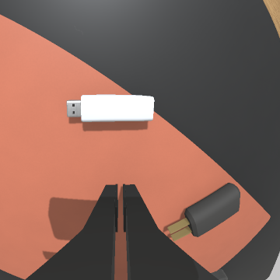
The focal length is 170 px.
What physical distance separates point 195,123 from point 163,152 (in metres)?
0.03

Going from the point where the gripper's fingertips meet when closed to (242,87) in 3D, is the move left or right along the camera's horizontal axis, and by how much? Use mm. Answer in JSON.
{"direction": "right", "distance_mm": 86}

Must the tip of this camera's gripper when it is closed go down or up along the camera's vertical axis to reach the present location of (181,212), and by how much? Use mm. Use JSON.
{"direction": "down", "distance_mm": 23}

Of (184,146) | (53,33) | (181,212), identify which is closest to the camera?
(53,33)

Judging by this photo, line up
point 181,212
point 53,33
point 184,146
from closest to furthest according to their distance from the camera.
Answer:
point 53,33 < point 184,146 < point 181,212

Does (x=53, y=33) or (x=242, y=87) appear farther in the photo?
(x=242, y=87)

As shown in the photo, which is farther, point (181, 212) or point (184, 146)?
point (181, 212)

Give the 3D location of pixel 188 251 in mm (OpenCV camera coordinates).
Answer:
(55, 116, 154)

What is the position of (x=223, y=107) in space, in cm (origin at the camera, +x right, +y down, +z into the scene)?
(5.6, -2.2, 10.7)

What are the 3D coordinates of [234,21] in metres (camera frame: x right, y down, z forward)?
(0.068, -0.081, 0.089)

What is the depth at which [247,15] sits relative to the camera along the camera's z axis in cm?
9.0

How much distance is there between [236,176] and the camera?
5.30 inches

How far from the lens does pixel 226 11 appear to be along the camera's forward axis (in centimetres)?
8.6

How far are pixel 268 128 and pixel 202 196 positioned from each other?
0.09 m

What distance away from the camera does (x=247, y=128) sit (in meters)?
0.12

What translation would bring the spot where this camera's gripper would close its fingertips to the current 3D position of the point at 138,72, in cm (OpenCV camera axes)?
(1.1, -6.8, -1.1)

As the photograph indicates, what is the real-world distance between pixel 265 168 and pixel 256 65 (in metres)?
0.10

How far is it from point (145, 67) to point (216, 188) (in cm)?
10.4

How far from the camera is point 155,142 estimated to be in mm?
99

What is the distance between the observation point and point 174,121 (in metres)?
0.10

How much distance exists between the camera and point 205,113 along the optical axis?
0.345 feet

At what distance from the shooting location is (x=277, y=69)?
4.44 inches

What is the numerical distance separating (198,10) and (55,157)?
12.2 cm

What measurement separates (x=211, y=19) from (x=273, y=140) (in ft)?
0.41

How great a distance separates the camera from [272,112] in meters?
0.12

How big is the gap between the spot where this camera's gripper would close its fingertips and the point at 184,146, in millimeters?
49
